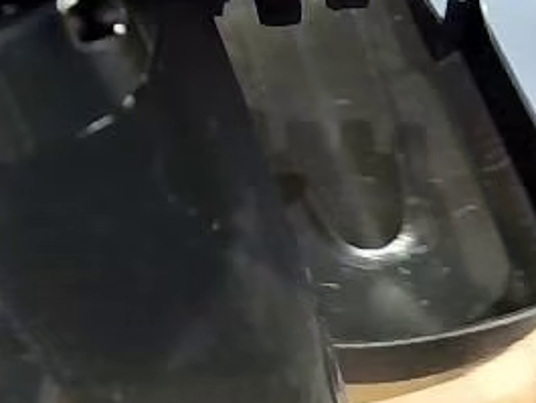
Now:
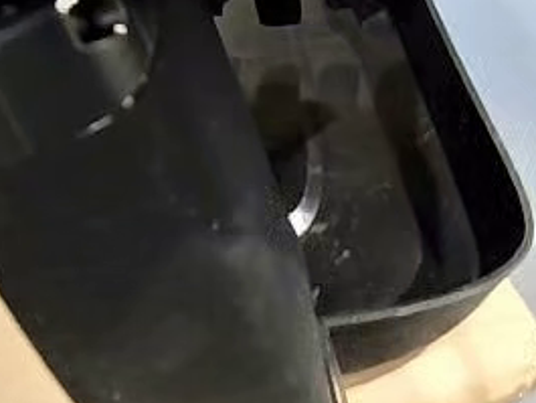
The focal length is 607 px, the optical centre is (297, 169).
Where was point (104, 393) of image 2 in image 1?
on the gripper
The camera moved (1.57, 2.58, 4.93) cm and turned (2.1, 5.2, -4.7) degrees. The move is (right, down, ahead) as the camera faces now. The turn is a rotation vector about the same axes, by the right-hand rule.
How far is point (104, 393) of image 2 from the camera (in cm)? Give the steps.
Same point in image 1: it moves with the camera, so can't triangulate
Depth ≈ 7.4 cm
